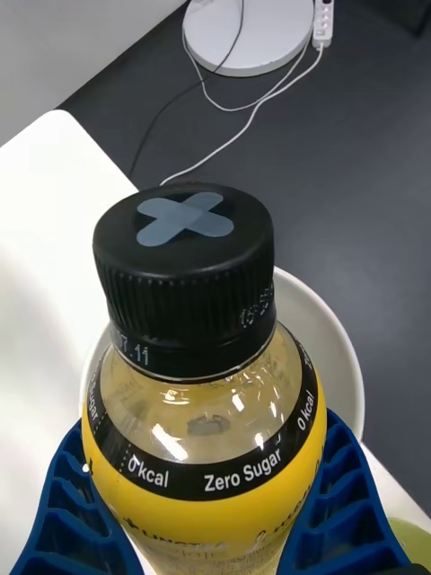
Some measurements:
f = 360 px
### What is the depth value of the surface at column 323, row 167? Report lengths in cm.
136 cm

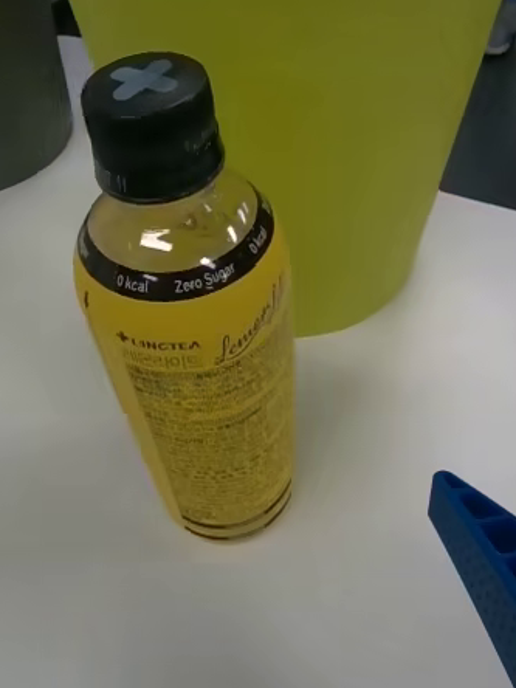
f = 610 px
### What is the depth value of the surface at column 355, row 211? Report lengths in cm.
27 cm

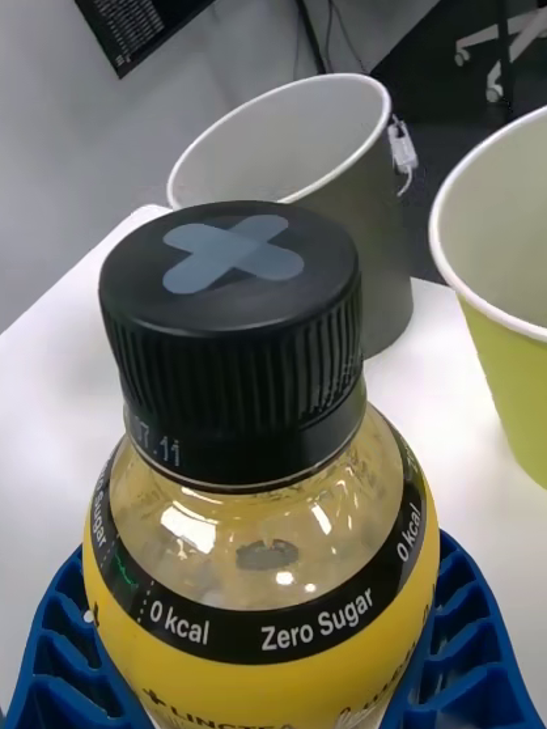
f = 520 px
### What is the depth value of the surface at column 412, row 217? Report lengths in cm.
184 cm

